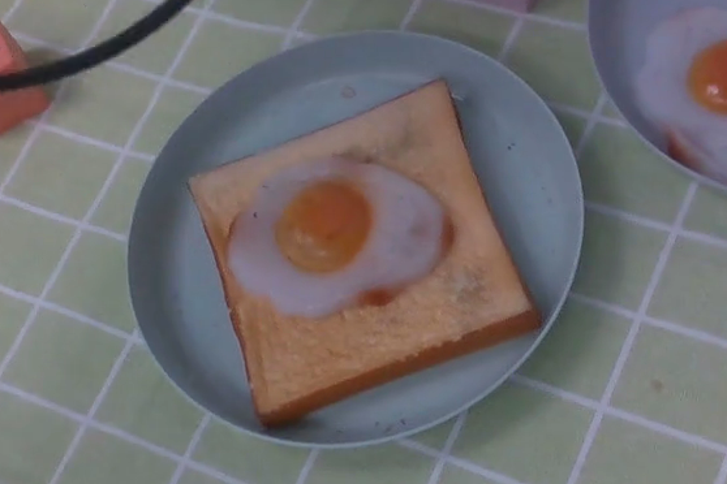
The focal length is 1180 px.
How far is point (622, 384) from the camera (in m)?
0.443
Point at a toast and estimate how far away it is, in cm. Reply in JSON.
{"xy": [314, 359], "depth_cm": 45.2}
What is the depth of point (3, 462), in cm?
48.6
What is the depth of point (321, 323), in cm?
45.7
